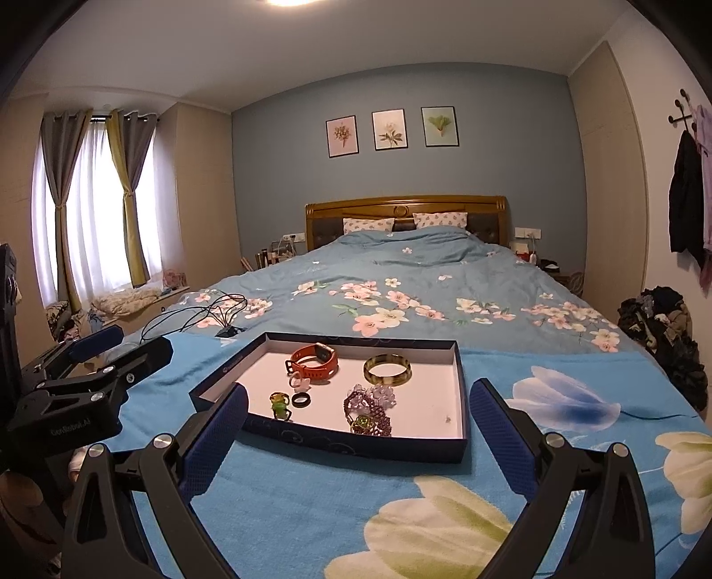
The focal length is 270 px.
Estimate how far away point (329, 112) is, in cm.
213.7
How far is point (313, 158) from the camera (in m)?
2.35
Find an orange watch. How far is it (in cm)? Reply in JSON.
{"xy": [317, 350], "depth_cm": 39.5}
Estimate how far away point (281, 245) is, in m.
2.69
